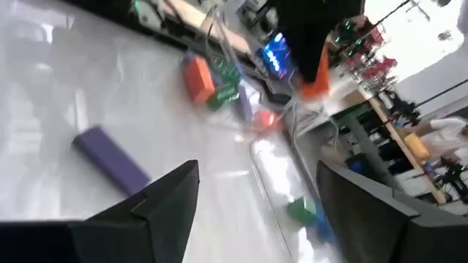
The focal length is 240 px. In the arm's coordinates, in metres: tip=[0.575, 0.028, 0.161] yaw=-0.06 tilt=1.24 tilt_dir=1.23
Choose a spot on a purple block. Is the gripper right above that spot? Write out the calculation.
Purple block: at (110, 162)
Going straight down, the gripper lands at: (123, 257)
Error right in the image ≈ -0.043 m
Error up in the image ≈ 0.070 m
Image right, in the arm's axes = (cos(yaw), sin(yaw)) = (cos(-0.06), sin(-0.06)) = (0.998, -0.060)
Image up, in the arm's axes = (-sin(yaw), cos(yaw)) = (0.060, 0.998)
Move = error right · image right + error up · image up = -0.043 · (0.998, -0.060) + 0.070 · (0.060, 0.998) = (-0.039, 0.072) m
Target = tip + move = (0.575, 0.028) + (-0.039, 0.072) = (0.536, 0.100) m
Length of the move = √((-0.039)² + 0.072²) = 0.082 m
Lined up (within 0.02 m)? 0.082 ≥ 0.02, so no
